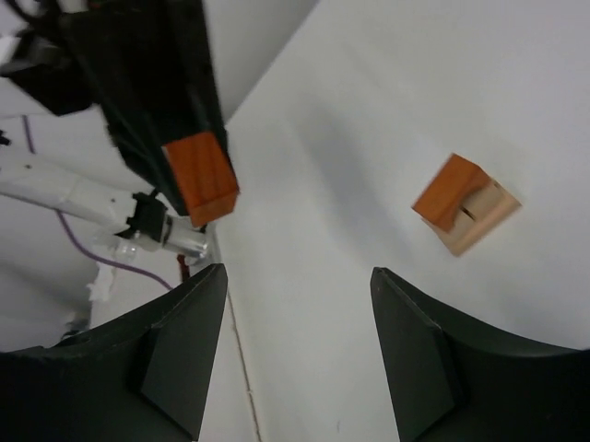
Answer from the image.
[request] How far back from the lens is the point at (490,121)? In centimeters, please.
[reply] 37.5 centimetres
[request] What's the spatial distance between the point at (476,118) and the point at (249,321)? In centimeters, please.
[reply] 40.9 centimetres
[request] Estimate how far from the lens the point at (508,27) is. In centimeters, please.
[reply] 39.4 centimetres
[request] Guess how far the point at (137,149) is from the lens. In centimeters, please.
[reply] 23.8 centimetres
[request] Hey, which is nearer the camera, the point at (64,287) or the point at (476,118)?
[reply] the point at (476,118)
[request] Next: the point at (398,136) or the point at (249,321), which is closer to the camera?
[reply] the point at (398,136)
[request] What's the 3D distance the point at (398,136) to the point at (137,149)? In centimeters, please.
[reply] 32.3 centimetres
